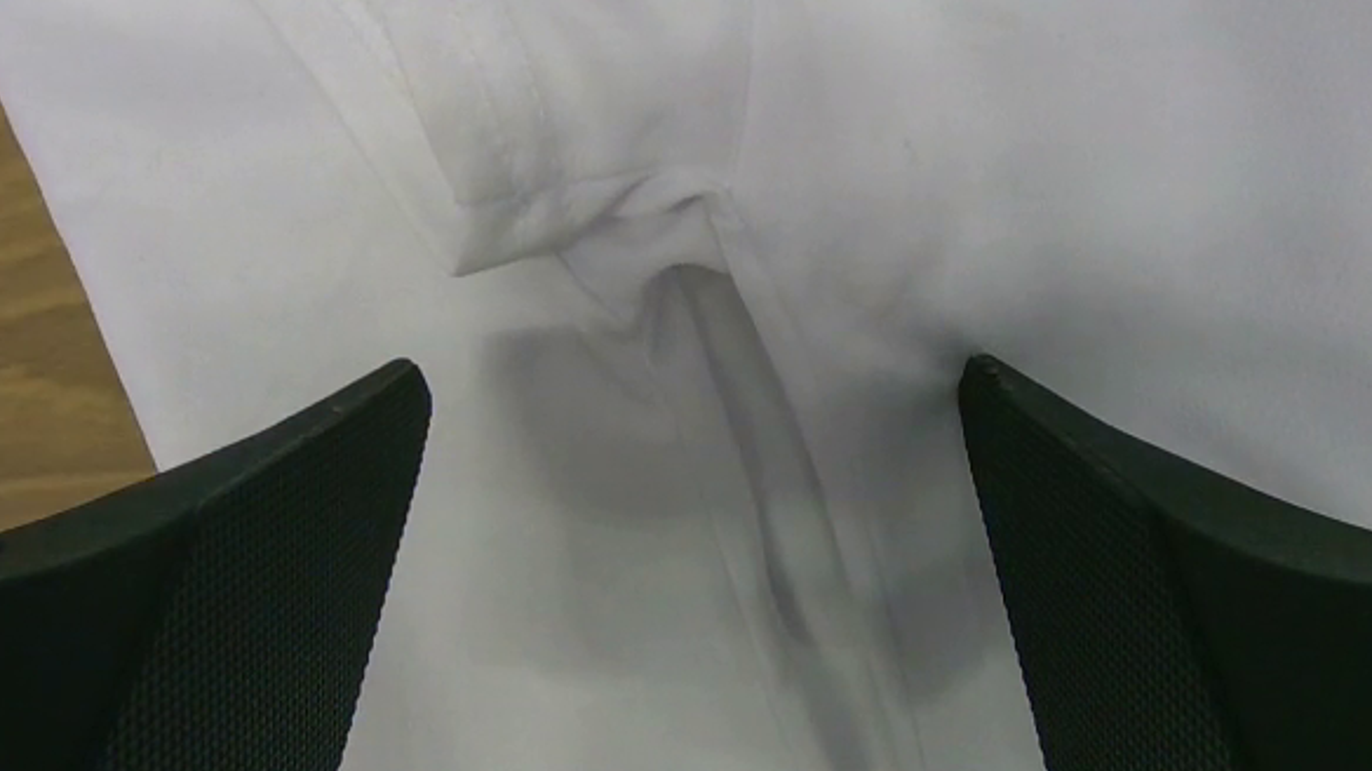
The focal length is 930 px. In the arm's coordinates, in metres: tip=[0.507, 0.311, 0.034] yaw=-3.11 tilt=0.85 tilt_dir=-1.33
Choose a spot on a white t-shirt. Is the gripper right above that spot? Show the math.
White t-shirt: pixel (830, 45)
Going straight down, the gripper lands at: (700, 375)
Error right in the picture ≈ 0.023 m
Error up in the picture ≈ 0.053 m
Picture right, in the arm's axes = (cos(yaw), sin(yaw)) = (cos(-3.11), sin(-3.11)) = (-1.000, -0.032)
Picture up, in the arm's axes = (-sin(yaw), cos(yaw)) = (0.032, -1.000)
Move = error right × picture right + error up × picture up = 0.023 × (-1.000, -0.032) + 0.053 × (0.032, -1.000) = (-0.021, -0.054) m
Target = tip + move = (0.507, 0.311) + (-0.021, -0.054) = (0.486, 0.257) m
Distance to move = √((-0.021)² + (-0.054)²) = 0.058 m
Lined up (within 0.02 m)? 0.058 ≥ 0.02, so no
